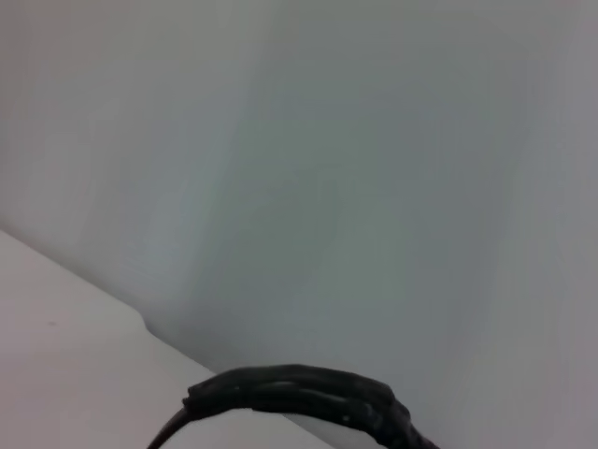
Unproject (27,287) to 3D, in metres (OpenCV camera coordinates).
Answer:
(-0.288, 0.064, 0.592)

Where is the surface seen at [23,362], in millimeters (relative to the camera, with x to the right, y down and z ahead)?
(-222, 108, 451)

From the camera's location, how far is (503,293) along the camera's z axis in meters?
0.408

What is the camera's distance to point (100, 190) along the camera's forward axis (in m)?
0.655

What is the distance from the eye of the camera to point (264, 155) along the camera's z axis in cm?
52.9

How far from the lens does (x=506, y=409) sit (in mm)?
406

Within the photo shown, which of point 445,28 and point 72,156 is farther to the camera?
point 72,156

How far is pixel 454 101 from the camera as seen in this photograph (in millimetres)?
429

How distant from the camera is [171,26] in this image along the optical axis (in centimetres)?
59.5

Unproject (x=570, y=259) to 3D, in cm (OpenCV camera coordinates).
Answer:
(17.7, 2.2, 38.1)

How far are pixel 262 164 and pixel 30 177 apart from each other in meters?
0.364

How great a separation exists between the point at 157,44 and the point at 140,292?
0.873 ft

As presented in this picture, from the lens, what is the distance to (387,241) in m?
0.459

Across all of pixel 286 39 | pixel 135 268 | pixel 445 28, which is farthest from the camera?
pixel 135 268

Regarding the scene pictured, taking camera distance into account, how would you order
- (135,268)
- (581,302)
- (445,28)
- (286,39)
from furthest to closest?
(135,268) > (286,39) > (445,28) > (581,302)

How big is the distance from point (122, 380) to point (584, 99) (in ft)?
1.310

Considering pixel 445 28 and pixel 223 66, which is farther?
pixel 223 66

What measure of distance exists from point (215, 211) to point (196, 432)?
220mm

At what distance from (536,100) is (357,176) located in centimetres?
14.8

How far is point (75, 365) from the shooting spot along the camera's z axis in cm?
46.6

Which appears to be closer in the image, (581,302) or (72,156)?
(581,302)

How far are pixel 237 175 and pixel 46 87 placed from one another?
12.74 inches

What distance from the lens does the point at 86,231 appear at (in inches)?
26.30
